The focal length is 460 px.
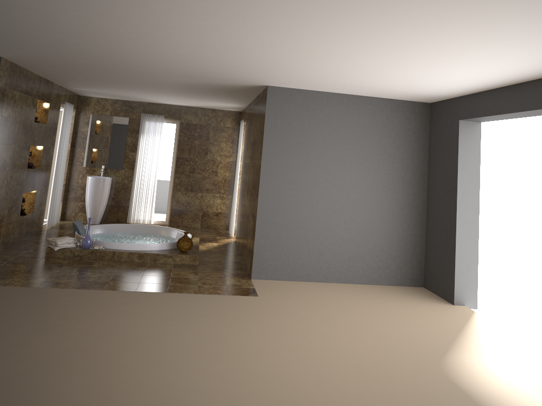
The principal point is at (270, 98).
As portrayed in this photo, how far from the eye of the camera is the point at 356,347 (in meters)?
3.88

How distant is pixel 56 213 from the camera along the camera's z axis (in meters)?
8.43

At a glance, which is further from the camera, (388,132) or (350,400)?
(388,132)

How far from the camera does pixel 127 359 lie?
331cm

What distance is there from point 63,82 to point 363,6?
626 cm

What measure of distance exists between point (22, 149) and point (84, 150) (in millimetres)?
2690

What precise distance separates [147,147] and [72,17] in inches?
241

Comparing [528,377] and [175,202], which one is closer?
[528,377]

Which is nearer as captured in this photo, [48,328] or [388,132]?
[48,328]

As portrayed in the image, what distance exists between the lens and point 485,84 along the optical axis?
4.86 meters

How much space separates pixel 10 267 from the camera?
5.42 metres

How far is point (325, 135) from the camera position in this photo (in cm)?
617

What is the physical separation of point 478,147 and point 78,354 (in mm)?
4791

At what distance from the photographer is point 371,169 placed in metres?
6.21

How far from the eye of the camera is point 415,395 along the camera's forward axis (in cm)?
314

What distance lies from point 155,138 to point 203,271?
4.10 m

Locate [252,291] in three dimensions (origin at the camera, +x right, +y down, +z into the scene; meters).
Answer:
(-0.21, 2.23, 5.28)

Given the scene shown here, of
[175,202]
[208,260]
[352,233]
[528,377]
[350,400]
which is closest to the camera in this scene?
[350,400]

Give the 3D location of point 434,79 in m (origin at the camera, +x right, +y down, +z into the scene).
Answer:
(1.72, -0.20, 4.82)

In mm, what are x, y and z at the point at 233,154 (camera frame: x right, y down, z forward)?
(-806, 1198, 9746)

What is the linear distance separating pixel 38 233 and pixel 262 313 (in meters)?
4.75

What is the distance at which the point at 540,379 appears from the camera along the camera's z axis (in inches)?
140

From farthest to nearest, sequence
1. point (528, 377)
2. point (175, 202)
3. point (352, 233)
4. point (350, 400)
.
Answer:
point (175, 202) > point (352, 233) > point (528, 377) > point (350, 400)
